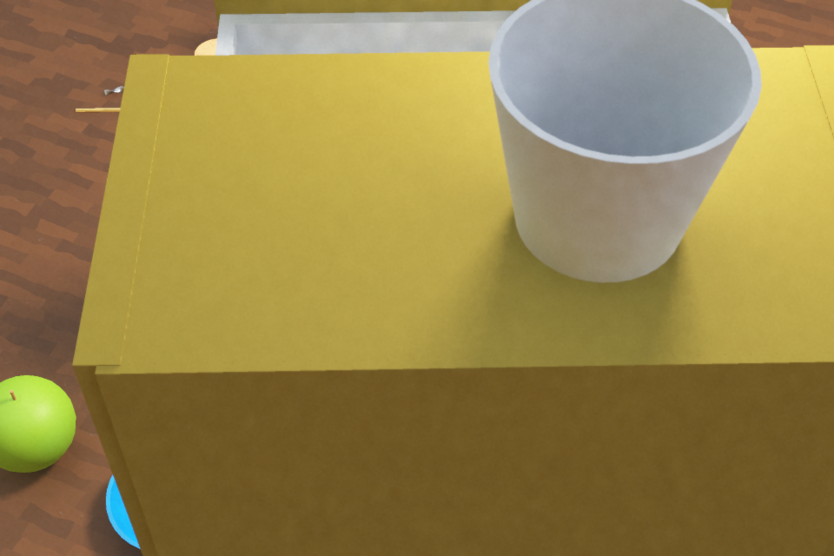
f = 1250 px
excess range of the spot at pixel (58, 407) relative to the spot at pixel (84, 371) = 49.4 cm
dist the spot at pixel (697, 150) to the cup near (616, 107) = 8.8 cm
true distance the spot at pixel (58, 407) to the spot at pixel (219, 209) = 50.4 cm
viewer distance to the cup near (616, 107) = 47.8 cm
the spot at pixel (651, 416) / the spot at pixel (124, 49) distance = 94.2 cm
